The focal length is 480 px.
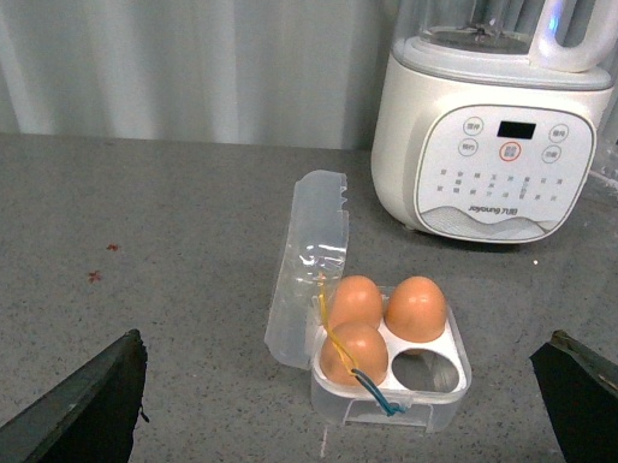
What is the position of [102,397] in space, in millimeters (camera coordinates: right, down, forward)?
(-34, 28, 78)

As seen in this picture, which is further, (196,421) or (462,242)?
(462,242)

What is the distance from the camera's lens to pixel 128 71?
0.657 m

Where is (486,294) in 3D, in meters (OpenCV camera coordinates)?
(0.159, 0.056, 0.430)

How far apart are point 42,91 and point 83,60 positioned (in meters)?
0.078

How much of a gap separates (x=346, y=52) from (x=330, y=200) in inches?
18.49

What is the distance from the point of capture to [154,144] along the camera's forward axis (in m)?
0.710

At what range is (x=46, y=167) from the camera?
0.609m

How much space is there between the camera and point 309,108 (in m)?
0.691

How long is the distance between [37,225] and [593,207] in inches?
25.48

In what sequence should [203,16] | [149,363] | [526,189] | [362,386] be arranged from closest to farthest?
[362,386] < [149,363] < [526,189] < [203,16]

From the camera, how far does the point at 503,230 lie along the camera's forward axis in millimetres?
460

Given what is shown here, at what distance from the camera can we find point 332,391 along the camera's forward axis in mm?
278

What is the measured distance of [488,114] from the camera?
0.405 meters

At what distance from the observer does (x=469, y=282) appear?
0.445 metres

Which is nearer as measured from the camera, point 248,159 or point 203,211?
point 203,211

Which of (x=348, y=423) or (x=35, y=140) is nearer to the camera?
(x=348, y=423)

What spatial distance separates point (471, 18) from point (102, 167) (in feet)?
1.557

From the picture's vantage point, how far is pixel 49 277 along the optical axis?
1.332 ft

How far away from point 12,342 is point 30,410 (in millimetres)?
319

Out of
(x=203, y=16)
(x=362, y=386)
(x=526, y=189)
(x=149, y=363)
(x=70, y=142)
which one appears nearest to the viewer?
(x=362, y=386)

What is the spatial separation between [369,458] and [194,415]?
0.109 metres

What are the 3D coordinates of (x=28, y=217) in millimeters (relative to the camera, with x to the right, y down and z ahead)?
(-295, -15, 495)
